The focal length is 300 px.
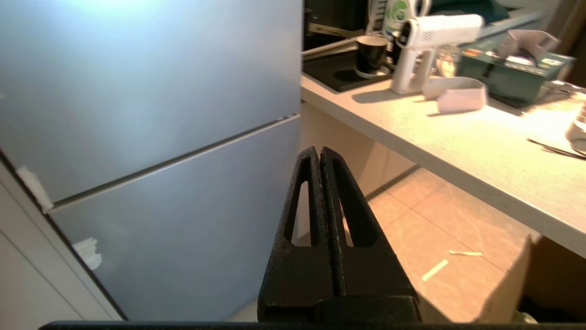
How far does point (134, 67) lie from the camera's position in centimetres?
52.8

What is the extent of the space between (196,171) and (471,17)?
2.591 ft

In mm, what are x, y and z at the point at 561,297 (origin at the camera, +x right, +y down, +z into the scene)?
(930, 459, 1029)

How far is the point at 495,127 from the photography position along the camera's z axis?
0.686 meters

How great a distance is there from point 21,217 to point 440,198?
5.779ft

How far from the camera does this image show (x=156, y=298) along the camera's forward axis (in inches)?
33.84

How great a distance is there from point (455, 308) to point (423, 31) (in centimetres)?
109.1

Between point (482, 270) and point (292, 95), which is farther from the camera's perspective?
point (482, 270)

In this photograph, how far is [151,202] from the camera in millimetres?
691

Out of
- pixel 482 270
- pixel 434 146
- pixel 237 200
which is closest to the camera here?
pixel 434 146

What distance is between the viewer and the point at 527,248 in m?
1.028

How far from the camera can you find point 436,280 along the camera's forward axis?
4.286 ft

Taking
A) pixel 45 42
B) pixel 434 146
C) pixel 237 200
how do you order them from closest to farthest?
pixel 45 42, pixel 434 146, pixel 237 200

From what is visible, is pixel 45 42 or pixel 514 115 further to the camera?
pixel 514 115

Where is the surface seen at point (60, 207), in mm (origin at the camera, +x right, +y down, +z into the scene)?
(-448, 82, 572)

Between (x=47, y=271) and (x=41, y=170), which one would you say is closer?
(x=41, y=170)

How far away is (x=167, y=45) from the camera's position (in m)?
0.543

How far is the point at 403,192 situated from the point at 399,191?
0.070ft

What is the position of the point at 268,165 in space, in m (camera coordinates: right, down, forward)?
(-0.072, 0.000, 0.872)

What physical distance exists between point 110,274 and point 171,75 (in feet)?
1.655

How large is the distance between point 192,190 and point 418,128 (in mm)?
561

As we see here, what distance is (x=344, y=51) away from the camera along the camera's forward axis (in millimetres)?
1074

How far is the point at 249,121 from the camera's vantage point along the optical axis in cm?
74.9
